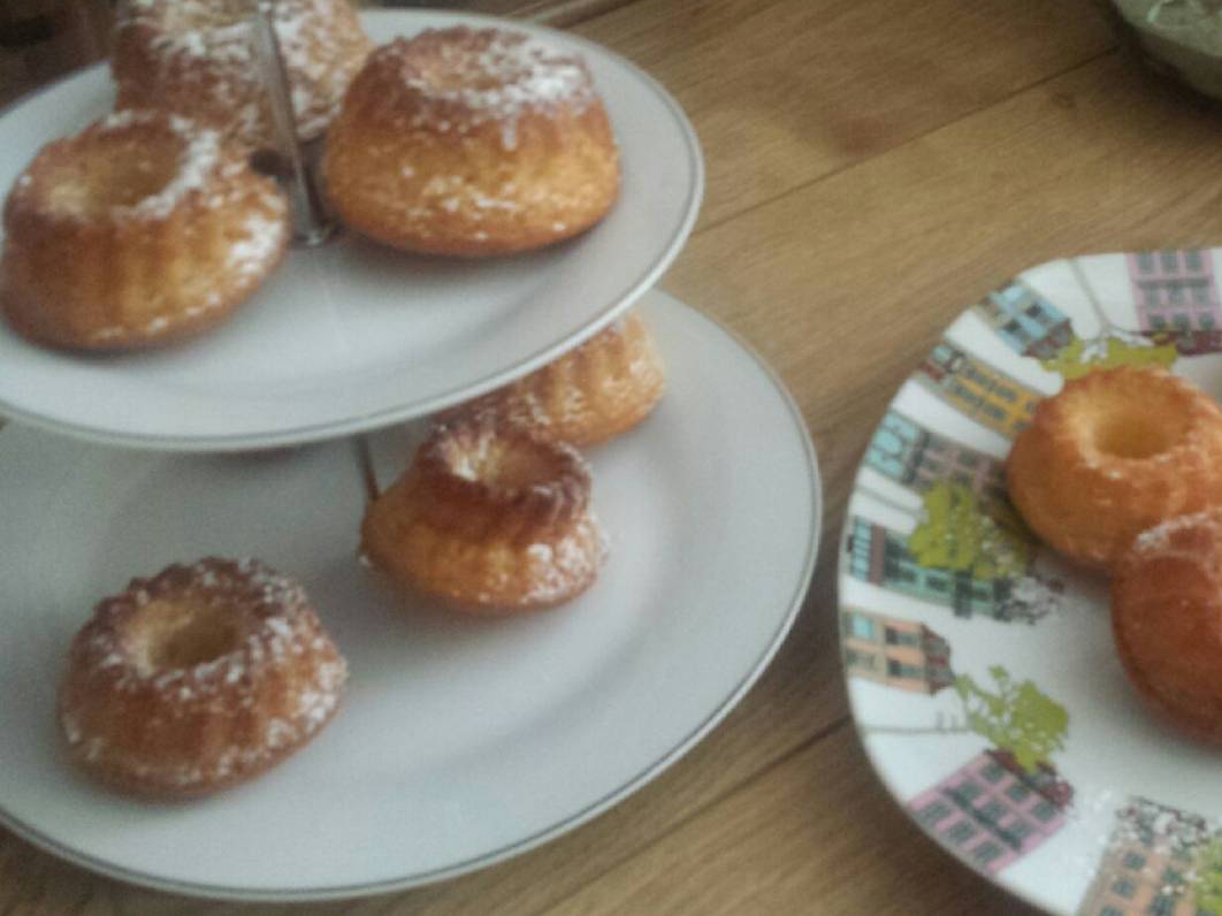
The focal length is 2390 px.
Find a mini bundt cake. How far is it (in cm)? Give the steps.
Position in the image: (473, 146)
Edges: (326, 146), (613, 144)
Span in the image = √((613 − 326)² + (146 − 144)²) = 287 px
Physical span ≈ 7.2 cm
Depth = focal length × physical span / span in the image = 2390 × 7.2 / 287 = 60.0 cm
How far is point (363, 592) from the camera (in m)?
0.676
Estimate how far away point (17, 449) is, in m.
0.712
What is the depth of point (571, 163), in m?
0.606
